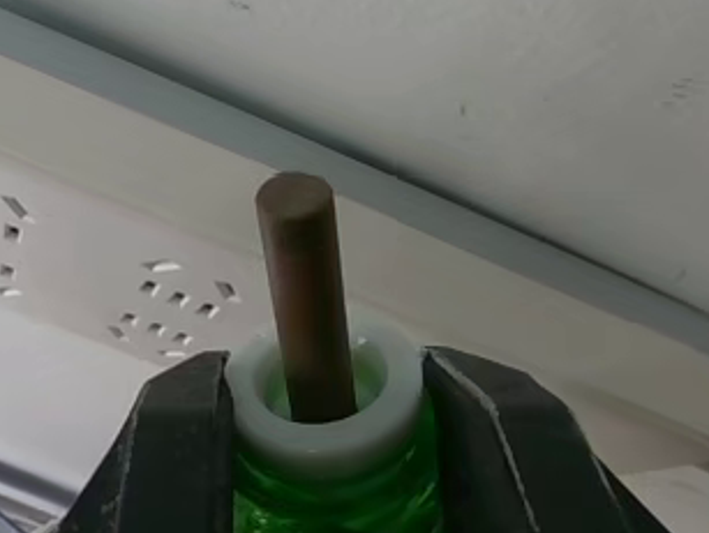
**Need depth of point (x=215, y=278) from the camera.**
I'd estimate 16.2 centimeters.

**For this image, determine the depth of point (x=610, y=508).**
Around 7.1 centimeters.

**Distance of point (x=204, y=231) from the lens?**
Looks like 15.0 centimeters.

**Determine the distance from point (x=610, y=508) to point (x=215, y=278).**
Straight line: 10.2 centimeters.

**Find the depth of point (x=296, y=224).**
8.1 centimeters or so.

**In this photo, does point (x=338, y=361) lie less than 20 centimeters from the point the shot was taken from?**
Yes.

